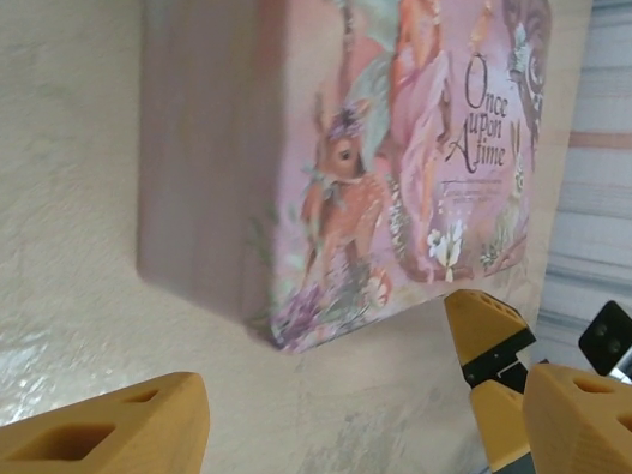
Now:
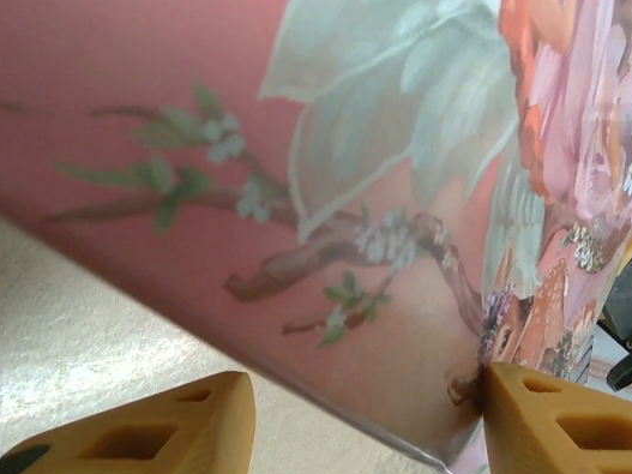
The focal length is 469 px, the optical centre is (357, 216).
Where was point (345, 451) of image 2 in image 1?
[285, 428]
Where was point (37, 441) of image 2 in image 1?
on the gripper
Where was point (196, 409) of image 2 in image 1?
on the gripper
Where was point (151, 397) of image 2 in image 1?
on the gripper
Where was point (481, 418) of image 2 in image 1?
on the gripper
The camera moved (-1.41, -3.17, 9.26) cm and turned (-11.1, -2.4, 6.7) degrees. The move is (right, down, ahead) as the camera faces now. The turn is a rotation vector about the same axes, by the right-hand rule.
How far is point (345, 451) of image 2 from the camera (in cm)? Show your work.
Match in image 1: (285, 428)
Lens distortion: small
Without the rotation = (285, 428) rotated by (11.1, 2.4, -6.7) degrees = (327, 331)
Shift in y = 331 - 451 = -120 px
Pixels from centre = 331 - 216 = 115 px
Depth = (focal length * move down - pixels from centre * move ahead) / shift = (469 * (-3.17) - 115 * 9.26) / (-120) = (-1486.73 - 1064.9) / (-120) = -2551.63 / (-120) = 21.3 cm
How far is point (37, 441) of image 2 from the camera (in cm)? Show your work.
Match in image 1: it moves with the camera, so can't triangulate
Depth ~ 6.6 cm
